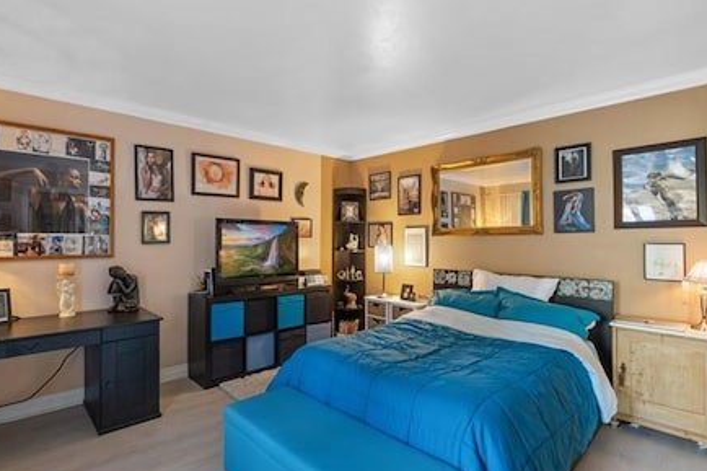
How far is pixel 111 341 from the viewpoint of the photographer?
268 cm

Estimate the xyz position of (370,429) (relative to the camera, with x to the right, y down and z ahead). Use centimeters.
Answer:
(8, 101, 199)

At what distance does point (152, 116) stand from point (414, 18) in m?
2.62

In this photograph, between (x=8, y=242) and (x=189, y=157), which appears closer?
(x=8, y=242)

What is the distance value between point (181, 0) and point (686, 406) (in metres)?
4.00

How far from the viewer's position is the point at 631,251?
128 inches

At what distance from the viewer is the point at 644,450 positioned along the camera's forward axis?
2.70 metres

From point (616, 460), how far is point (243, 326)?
3103 millimetres

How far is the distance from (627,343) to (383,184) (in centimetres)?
305

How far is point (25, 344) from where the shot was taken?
7.64ft

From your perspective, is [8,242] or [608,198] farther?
[608,198]

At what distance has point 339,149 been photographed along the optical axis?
5.22m

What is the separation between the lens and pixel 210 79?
2.92 meters

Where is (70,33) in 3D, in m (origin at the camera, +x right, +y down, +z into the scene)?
(-1.72, -1.22, 2.24)

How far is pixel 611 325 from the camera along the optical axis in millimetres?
2998

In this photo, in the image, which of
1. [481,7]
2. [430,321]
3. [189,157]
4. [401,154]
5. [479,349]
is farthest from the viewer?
[401,154]

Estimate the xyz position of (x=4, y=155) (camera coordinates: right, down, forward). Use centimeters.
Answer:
(-267, -60, 277)

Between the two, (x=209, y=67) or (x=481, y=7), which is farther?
(x=209, y=67)

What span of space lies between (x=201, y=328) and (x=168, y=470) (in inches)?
59.2

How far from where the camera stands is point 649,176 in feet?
10.5

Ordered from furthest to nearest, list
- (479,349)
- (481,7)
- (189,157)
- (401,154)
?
1. (401,154)
2. (189,157)
3. (479,349)
4. (481,7)

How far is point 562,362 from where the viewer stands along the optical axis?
2.48 meters

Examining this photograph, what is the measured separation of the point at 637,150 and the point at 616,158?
145mm
